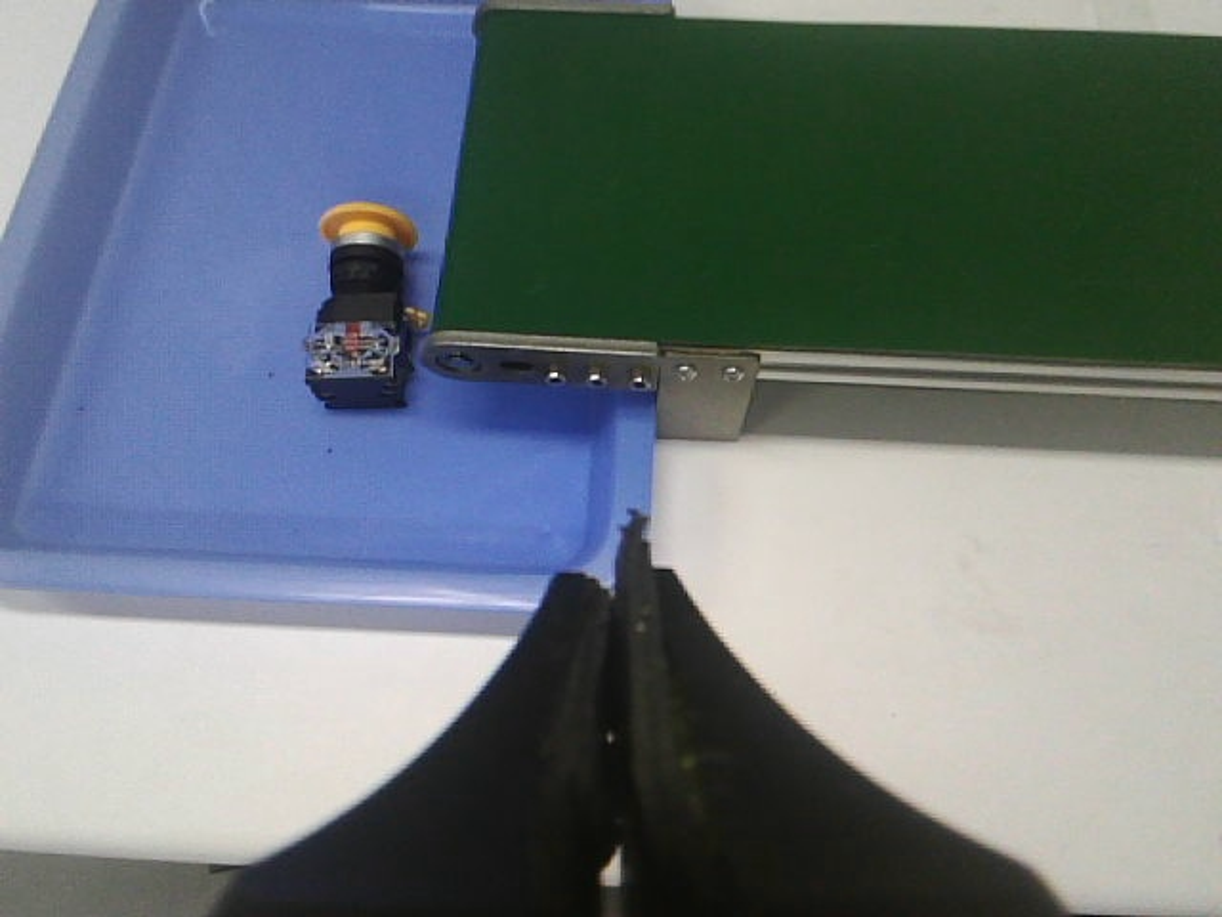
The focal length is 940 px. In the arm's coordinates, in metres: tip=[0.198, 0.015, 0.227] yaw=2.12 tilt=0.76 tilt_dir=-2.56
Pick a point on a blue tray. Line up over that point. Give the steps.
Blue tray: at (115, 287)
Going straight down, the gripper lands at: (606, 771)
Gap right in the picture: about -0.210 m
Gap up in the picture: about 0.186 m
Picture right, in the arm's axes = (cos(yaw), sin(yaw)) = (cos(2.12), sin(2.12)) = (-0.522, 0.853)
Picture up, in the arm's axes = (-sin(yaw), cos(yaw)) = (-0.853, -0.522)
Move = gap right * picture right + gap up * picture up = -0.210 * (-0.522, 0.853) + 0.186 * (-0.853, -0.522) = (-0.049, -0.276) m
Goal = tip + move = (0.198, 0.015) + (-0.049, -0.276) = (0.149, -0.261) m
Distance to move = sqrt((-0.049)^2 + (-0.276)^2) = 0.280 m
Already lined up (within 0.02 m)? 0.280 >= 0.02, so no
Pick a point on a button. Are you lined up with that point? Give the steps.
Button: at (359, 312)
Going straight down, the gripper lands at: (606, 771)
Gap right in the picture: about -0.098 m
Gap up in the picture: about 0.161 m
Picture right, in the arm's axes = (cos(yaw), sin(yaw)) = (cos(2.12), sin(2.12)) = (-0.522, 0.853)
Picture up, in the arm's axes = (-sin(yaw), cos(yaw)) = (-0.853, -0.522)
Move = gap right * picture right + gap up * picture up = -0.098 * (-0.522, 0.853) + 0.161 * (-0.853, -0.522) = (-0.086, -0.168) m
Goal = tip + move = (0.198, 0.015) + (-0.086, -0.168) = (0.112, -0.153) m
Distance to move = sqrt((-0.086)^2 + (-0.168)^2) = 0.189 m
Lined up (within 0.02 m)? 0.189 >= 0.02, so no
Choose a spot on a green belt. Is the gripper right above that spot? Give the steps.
Green belt: at (841, 191)
Going straight down, the gripper lands at: (606, 771)
Gap right in the picture: about 0.077 m
Gap up in the picture: about 0.190 m
Picture right, in the arm's axes = (cos(yaw), sin(yaw)) = (cos(2.12), sin(2.12)) = (-0.522, 0.853)
Picture up, in the arm's axes = (-sin(yaw), cos(yaw)) = (-0.853, -0.522)
Move = gap right * picture right + gap up * picture up = 0.077 * (-0.522, 0.853) + 0.190 * (-0.853, -0.522) = (-0.202, -0.033) m
Goal = tip + move = (0.198, 0.015) + (-0.202, -0.033) = (-0.004, -0.018) m
Distance to move = sqrt((-0.202)^2 + (-0.033)^2) = 0.205 m
Lined up (within 0.02 m)? 0.205 >= 0.02, so no
